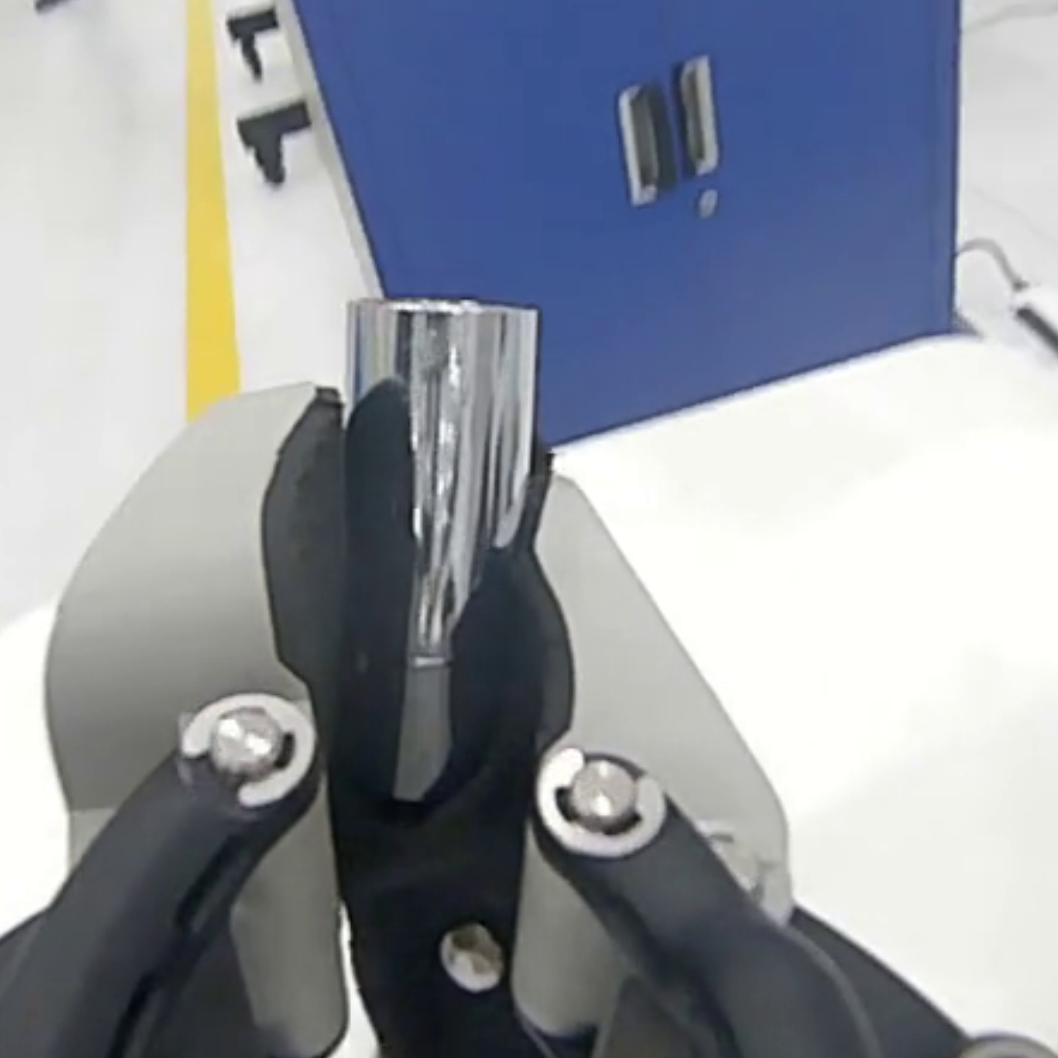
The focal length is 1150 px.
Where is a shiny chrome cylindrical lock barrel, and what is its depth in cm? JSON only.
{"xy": [454, 399], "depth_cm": 11.2}
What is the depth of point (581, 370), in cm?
125.8
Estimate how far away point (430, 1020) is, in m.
0.11
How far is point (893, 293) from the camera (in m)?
1.32
